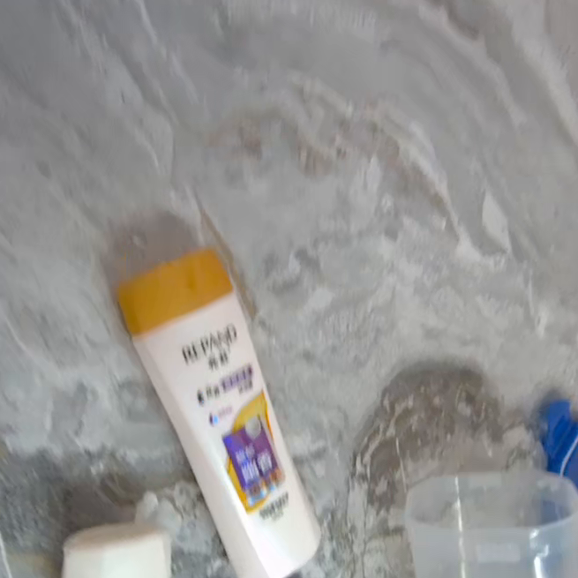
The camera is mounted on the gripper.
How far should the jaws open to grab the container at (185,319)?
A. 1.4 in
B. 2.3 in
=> A. 1.4 in
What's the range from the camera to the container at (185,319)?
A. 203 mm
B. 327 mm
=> A. 203 mm
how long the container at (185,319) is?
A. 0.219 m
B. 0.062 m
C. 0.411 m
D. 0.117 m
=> D. 0.117 m
